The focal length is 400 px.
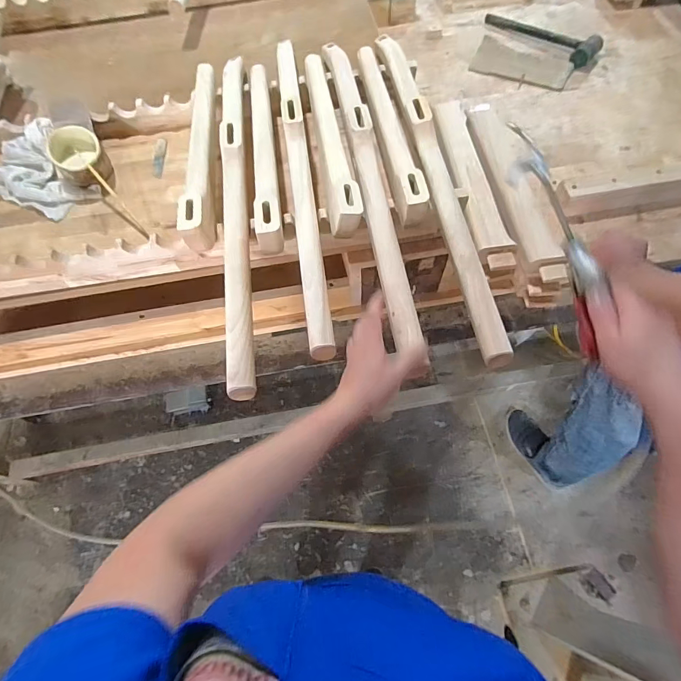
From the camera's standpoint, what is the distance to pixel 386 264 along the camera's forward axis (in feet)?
1.668

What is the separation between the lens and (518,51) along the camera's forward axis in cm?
104.2

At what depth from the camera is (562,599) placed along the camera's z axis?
1.123 m

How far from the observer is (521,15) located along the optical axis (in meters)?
1.117

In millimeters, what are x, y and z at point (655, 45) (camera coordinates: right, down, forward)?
(833, -781, 1053)

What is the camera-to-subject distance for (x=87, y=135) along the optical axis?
0.654 metres

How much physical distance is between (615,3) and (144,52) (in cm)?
128.4

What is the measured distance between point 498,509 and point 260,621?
4.056ft

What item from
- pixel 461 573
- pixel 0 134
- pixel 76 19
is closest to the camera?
pixel 0 134

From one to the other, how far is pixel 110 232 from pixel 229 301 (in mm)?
299

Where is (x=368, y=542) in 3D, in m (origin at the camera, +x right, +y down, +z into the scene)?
(0.088, 0.637, 1.259)

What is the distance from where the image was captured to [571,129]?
941 millimetres

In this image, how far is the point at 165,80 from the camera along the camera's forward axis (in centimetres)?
86.6

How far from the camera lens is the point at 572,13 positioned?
117.5 centimetres

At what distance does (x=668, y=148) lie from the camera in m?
0.883

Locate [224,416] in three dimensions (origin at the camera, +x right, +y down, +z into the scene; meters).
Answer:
(-0.436, 0.286, 1.500)

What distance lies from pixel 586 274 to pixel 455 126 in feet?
1.518

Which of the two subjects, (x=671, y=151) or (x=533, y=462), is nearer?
(x=671, y=151)

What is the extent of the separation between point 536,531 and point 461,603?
322 millimetres

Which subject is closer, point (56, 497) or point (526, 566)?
point (526, 566)

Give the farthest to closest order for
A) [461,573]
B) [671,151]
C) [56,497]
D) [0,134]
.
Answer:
[56,497] → [461,573] → [671,151] → [0,134]

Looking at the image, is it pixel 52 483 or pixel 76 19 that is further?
pixel 52 483

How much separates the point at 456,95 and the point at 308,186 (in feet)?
2.339
